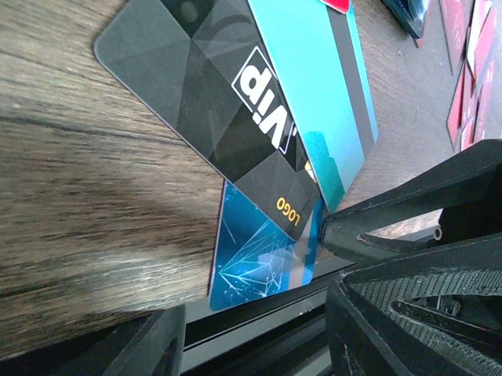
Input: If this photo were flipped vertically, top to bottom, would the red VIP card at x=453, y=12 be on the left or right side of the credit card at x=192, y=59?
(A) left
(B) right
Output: B
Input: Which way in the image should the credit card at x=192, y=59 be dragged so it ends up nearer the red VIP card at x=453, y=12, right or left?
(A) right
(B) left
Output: A
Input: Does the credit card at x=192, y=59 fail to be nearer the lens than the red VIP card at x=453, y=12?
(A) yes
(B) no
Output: B
